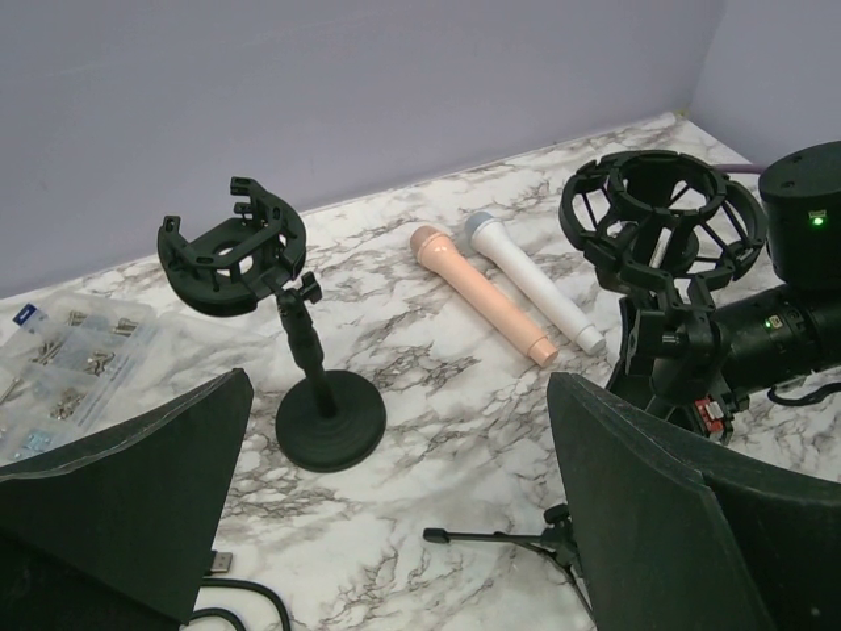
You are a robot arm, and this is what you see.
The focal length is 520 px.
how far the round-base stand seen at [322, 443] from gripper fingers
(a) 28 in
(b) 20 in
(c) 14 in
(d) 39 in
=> c
